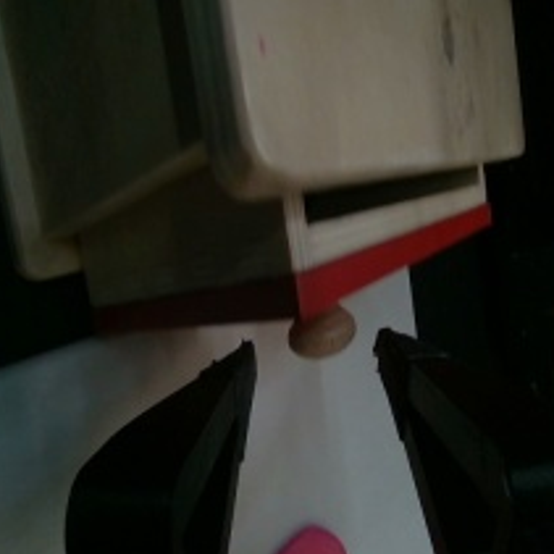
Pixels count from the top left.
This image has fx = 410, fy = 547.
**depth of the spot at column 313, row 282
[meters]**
Depth: 0.083 meters.

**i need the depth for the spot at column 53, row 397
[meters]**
The depth is 0.137 meters.

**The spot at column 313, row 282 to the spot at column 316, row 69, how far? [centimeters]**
Somewhere around 3.1 centimeters.

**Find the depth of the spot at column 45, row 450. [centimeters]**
Close to 13.4 centimeters.

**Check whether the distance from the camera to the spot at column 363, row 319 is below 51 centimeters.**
Yes.

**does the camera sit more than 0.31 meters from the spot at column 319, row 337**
No.

